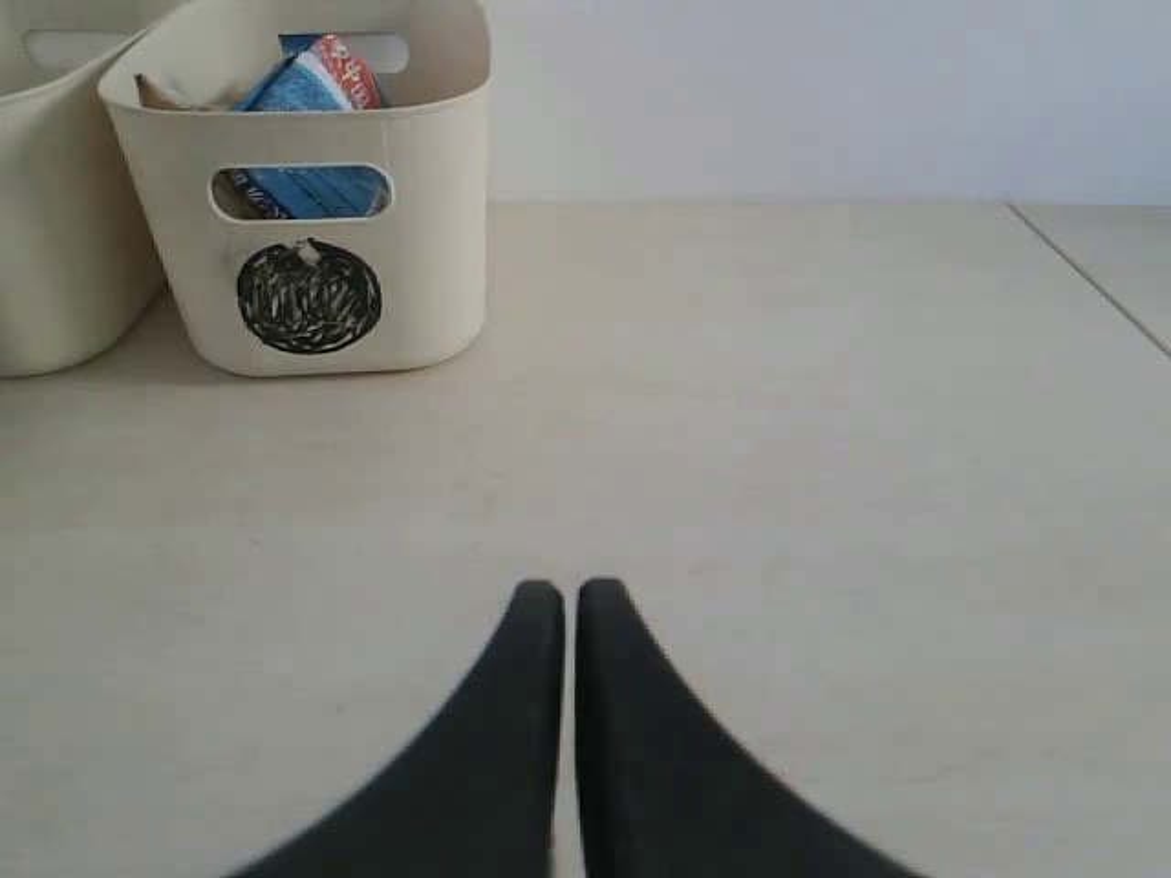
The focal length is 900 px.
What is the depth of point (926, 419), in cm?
45.2
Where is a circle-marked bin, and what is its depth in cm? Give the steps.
Position in the image: (408, 266)
Opposite edges: (138, 187), (485, 187)
Apparent size = 485 - 138 = 347 px
Actual size ~ 15.7 cm
Distance = focal length * actual size / apparent size = 900 * 15.7 / 347 = 40.7 cm
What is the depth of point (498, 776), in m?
0.072
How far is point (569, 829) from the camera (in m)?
0.270
